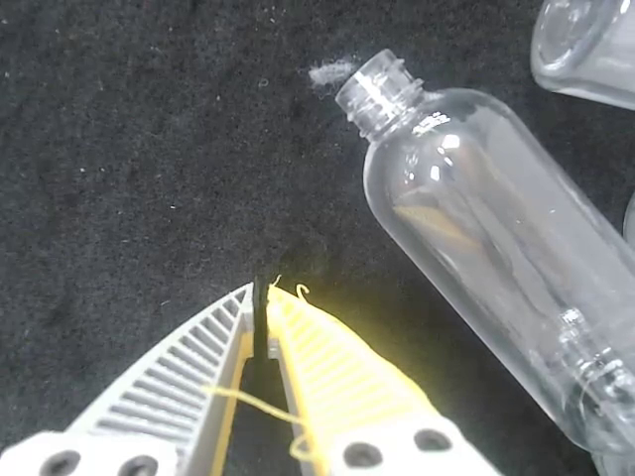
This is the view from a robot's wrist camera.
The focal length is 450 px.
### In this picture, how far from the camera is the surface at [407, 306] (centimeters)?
15.0 centimeters

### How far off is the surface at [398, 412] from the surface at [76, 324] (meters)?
0.112 meters

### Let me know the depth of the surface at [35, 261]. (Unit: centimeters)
14.8 centimeters

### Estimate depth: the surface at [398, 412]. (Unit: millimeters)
87 millimeters

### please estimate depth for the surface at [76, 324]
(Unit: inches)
5.9 inches

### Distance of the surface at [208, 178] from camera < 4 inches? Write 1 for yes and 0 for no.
0

